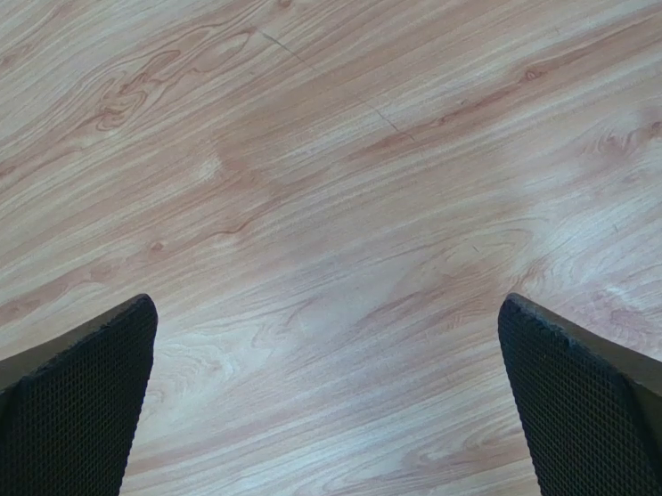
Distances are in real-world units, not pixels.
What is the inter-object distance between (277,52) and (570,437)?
1.029 feet

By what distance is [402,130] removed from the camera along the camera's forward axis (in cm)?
34.2

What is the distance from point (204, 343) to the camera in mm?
386

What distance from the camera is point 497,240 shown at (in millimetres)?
328

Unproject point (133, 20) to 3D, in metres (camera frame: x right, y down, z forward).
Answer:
(-0.138, -0.159, 0.395)

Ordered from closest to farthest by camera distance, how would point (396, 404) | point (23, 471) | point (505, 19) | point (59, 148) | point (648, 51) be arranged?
1. point (23, 471)
2. point (648, 51)
3. point (505, 19)
4. point (396, 404)
5. point (59, 148)

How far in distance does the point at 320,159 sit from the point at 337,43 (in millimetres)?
73

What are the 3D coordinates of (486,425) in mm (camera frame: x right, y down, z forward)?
(90, 102, 333)

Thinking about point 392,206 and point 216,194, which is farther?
point 216,194

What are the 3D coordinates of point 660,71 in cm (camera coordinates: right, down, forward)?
(17.6, -9.4, 30.0)

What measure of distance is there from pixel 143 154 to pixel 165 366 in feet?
0.48

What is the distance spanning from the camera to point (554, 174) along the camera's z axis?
31.8 cm

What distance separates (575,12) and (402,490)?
0.963ft

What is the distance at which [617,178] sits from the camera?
309mm

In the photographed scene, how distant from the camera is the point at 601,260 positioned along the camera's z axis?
12.29 inches

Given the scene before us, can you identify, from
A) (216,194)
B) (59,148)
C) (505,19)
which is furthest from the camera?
(59,148)

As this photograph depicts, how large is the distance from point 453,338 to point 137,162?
9.53 inches

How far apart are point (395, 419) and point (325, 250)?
0.11m

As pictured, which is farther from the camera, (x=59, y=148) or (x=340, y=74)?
(x=59, y=148)

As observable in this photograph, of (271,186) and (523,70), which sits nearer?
(523,70)

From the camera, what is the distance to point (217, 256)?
381 millimetres

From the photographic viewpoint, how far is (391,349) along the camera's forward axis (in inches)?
13.72

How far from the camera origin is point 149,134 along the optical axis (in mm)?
394
